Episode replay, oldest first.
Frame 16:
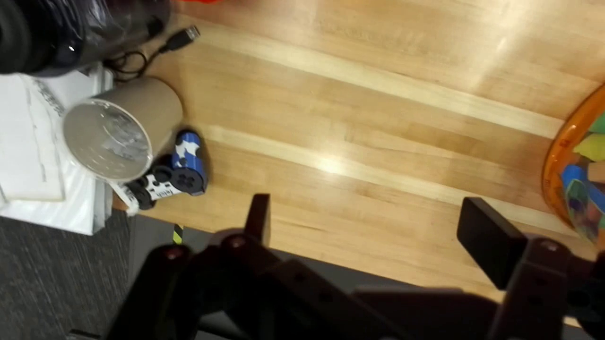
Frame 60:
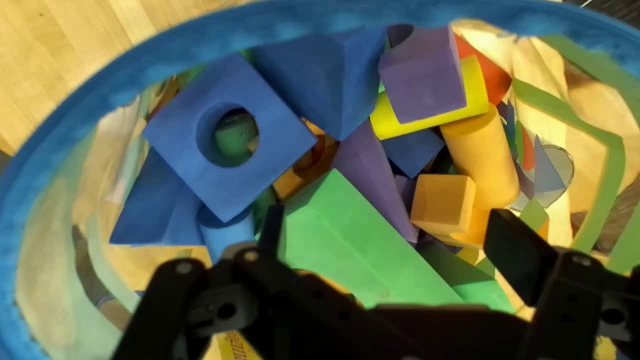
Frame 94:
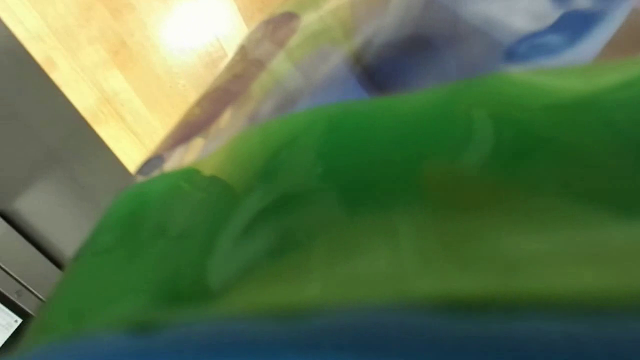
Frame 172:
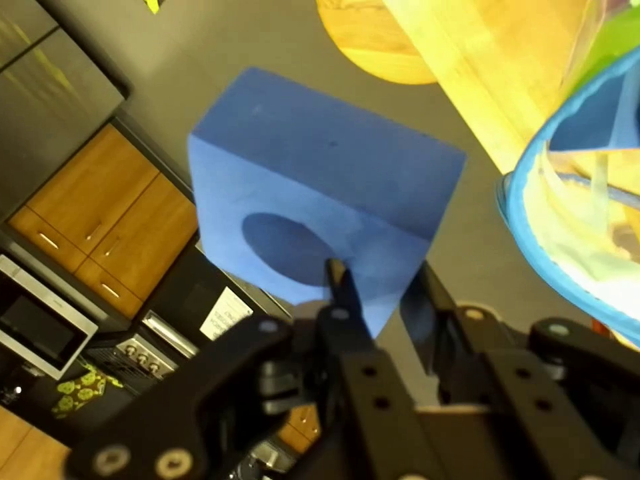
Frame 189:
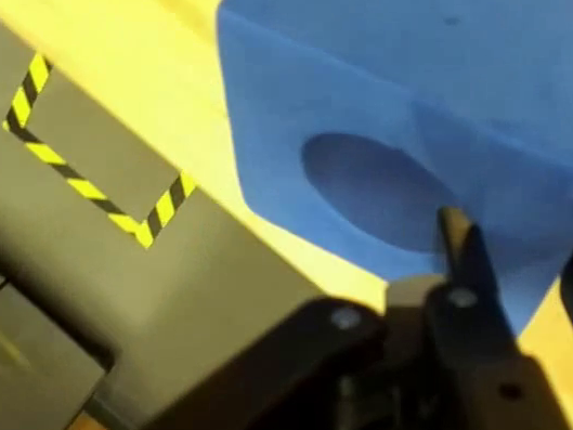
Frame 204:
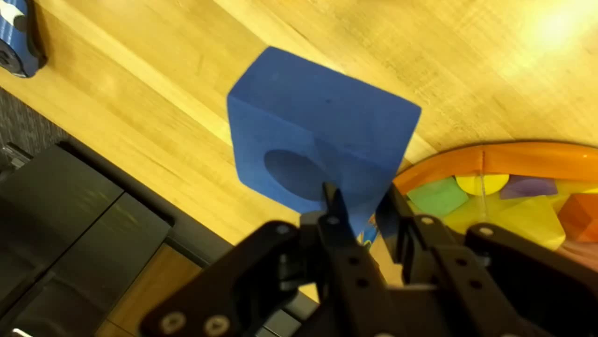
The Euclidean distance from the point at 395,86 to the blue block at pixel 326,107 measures 15.6 cm.
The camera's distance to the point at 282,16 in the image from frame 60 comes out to 9.7 cm.
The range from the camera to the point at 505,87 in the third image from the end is 52.6 cm.
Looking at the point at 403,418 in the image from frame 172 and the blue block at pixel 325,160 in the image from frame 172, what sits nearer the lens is the point at 403,418 in the image from frame 172.
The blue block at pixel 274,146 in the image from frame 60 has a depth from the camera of 22.4 cm.
